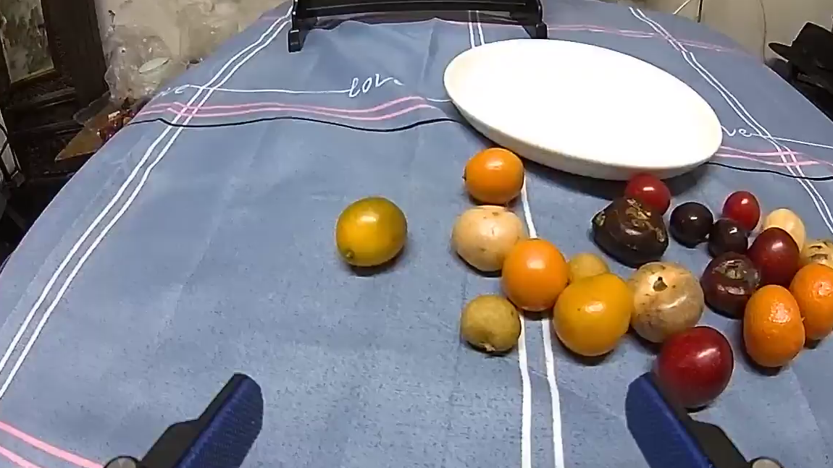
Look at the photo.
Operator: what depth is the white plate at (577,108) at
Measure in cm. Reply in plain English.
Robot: Along the camera's viewing axis, the white plate at (577,108) is 39.1 cm out.
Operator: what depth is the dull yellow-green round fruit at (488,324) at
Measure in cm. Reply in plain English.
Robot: Along the camera's viewing axis, the dull yellow-green round fruit at (488,324) is 20.2 cm out.
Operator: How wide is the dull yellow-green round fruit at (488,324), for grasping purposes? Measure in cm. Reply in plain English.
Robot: A grasp on the dull yellow-green round fruit at (488,324) requires a jaw opening of about 2.8 cm.
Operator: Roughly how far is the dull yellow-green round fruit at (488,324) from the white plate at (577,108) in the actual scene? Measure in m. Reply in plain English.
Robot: The vector from the dull yellow-green round fruit at (488,324) to the white plate at (577,108) has a length of 0.273 m.
